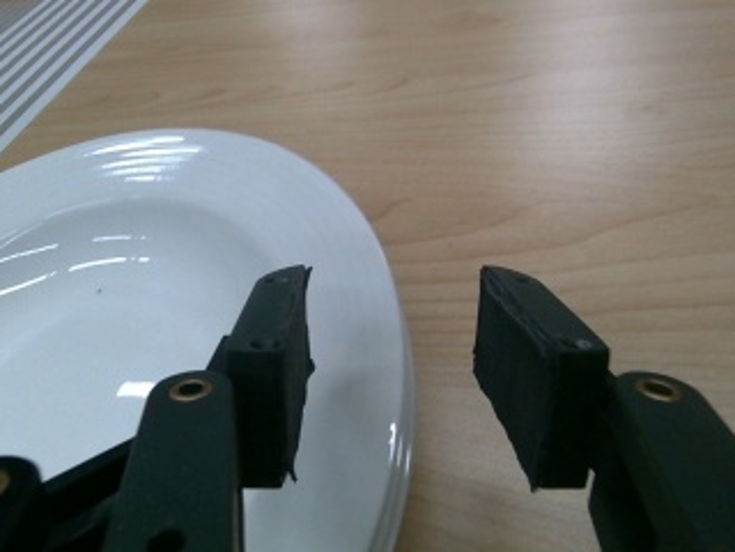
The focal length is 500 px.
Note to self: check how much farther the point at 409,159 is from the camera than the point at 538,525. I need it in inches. 4.0
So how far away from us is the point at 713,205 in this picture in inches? 7.6
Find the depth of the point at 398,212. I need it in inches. 8.6
